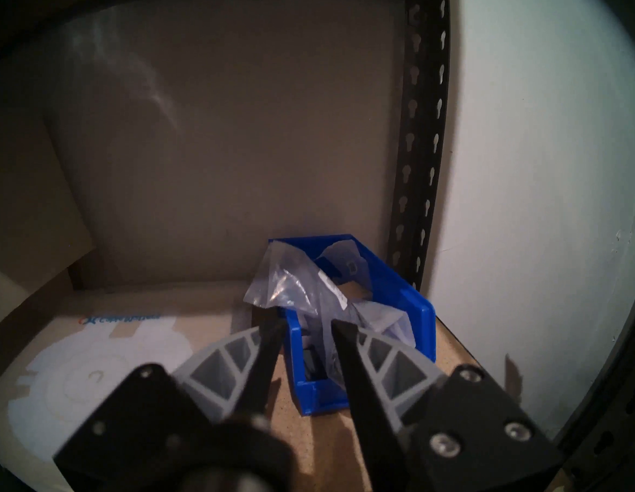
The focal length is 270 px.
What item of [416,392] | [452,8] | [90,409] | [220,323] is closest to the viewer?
[416,392]

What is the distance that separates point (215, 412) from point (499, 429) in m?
0.07

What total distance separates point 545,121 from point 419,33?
249 millimetres

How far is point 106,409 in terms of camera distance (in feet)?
0.18

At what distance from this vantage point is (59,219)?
22.2 cm

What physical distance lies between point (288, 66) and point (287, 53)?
0.01m

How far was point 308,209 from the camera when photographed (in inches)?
13.35

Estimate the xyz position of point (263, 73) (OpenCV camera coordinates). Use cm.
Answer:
(-5.8, -19.0, 27.5)

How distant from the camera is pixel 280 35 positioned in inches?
10.29

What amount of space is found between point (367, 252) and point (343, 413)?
0.16m

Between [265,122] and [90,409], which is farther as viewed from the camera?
[265,122]

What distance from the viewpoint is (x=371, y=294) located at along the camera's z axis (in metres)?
0.26

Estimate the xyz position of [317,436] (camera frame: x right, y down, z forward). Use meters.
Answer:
(0.001, 0.129, 0.165)

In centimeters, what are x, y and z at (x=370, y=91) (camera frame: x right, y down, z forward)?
(6.3, -18.1, 29.9)

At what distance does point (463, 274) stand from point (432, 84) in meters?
0.28

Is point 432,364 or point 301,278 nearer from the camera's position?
point 432,364

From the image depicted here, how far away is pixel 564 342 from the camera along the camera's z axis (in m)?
0.54

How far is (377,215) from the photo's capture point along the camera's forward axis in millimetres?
355

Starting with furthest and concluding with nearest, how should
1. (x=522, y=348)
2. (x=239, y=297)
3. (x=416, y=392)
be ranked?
(x=522, y=348) → (x=239, y=297) → (x=416, y=392)

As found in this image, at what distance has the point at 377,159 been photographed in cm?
32.9

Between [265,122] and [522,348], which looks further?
[522,348]

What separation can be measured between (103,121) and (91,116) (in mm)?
18

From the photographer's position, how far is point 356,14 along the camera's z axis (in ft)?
0.86
